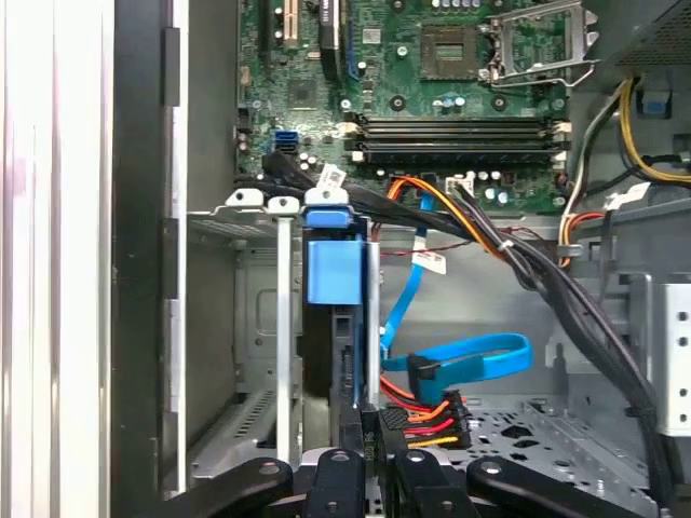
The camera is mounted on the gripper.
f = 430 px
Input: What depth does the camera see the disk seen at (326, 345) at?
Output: The camera is 18.1 centimetres from the disk seen at (326, 345).
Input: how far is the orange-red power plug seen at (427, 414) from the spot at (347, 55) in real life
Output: approx 25.1 centimetres
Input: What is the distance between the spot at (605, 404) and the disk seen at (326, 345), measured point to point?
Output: About 20.4 centimetres, straight-line.
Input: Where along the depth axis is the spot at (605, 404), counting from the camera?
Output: 27.1 centimetres.
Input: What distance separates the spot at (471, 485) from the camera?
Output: It's 10.8 centimetres away.
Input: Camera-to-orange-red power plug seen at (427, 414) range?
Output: That's 17.7 centimetres.
